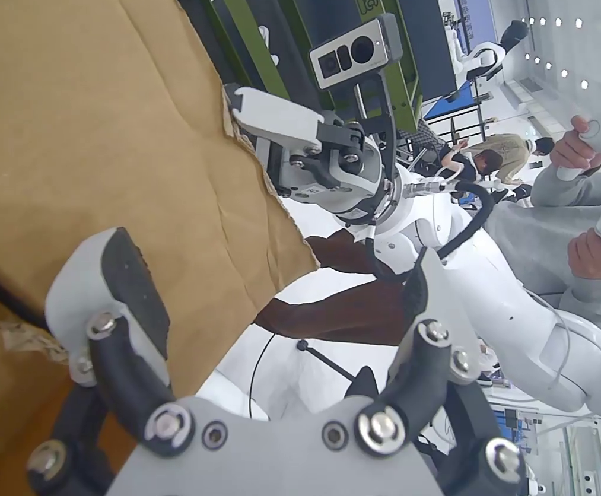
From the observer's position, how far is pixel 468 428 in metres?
0.072

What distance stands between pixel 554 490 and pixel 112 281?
4965mm

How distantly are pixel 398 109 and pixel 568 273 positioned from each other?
543 mm

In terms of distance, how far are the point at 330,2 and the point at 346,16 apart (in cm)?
7.8

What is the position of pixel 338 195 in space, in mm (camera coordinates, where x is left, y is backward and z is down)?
(-29, -216, -40)

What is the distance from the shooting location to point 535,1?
4.479 meters

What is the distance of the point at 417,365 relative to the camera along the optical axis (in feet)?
0.241

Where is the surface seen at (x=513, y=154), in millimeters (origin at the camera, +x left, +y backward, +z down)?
(-1909, -2558, -835)

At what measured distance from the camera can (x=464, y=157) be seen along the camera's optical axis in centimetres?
263.3

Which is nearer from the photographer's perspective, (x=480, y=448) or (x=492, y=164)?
(x=480, y=448)

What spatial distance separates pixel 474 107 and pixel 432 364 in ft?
15.300

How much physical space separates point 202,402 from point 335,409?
0.030 metres

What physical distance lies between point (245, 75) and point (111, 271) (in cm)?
122.8

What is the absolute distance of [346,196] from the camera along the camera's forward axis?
21.7 centimetres

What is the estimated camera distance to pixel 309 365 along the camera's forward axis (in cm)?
150.7

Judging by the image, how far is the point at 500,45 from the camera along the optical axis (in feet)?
8.157

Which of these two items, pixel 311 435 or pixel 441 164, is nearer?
pixel 311 435

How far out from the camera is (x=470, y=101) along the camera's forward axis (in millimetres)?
3629

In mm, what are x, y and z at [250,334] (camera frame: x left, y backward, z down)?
(222, -1262, 387)

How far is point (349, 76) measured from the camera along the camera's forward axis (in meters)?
0.223

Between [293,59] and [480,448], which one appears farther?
[293,59]

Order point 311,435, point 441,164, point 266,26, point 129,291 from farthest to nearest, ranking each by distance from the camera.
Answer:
point 441,164 → point 266,26 → point 129,291 → point 311,435

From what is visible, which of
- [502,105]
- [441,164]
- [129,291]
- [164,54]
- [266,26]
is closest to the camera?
[129,291]
